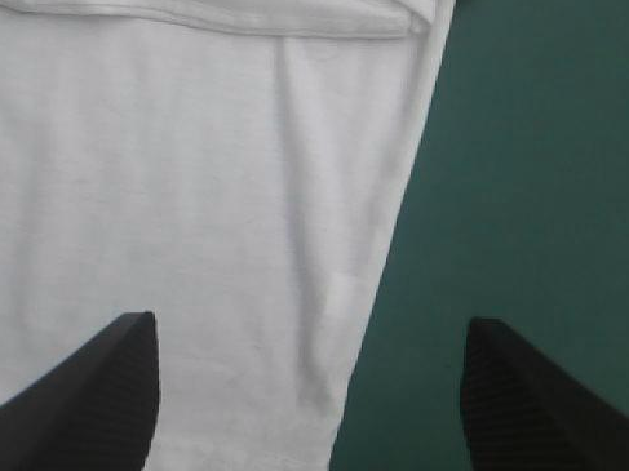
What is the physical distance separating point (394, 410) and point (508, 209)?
0.355 feet

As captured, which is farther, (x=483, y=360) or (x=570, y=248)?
(x=570, y=248)

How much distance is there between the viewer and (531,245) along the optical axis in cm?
30.8

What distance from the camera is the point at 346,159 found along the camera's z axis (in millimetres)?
294

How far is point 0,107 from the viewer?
0.270m

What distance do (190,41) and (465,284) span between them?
16.9 cm

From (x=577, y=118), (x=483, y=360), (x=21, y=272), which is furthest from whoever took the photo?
(x=577, y=118)

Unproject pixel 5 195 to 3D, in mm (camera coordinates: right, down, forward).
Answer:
(-131, -17, 271)

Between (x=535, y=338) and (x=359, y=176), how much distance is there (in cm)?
11.4

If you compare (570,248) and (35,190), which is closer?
(35,190)

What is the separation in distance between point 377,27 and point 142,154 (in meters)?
0.123

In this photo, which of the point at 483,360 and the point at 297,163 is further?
the point at 297,163

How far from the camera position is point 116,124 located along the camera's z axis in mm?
278

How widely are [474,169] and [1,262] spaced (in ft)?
0.705

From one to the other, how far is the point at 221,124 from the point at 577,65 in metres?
0.175

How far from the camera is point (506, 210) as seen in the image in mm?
306

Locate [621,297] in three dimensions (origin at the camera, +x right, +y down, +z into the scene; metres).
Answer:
(0.148, 0.030, 0.316)

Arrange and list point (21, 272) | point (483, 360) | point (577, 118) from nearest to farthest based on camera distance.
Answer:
1. point (483, 360)
2. point (21, 272)
3. point (577, 118)

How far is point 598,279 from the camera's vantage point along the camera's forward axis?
12.35 inches

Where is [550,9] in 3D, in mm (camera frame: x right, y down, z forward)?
(115, -110, 307)

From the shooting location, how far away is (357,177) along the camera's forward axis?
0.295 meters

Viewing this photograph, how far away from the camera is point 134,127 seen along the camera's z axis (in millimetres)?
279

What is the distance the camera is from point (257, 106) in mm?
287
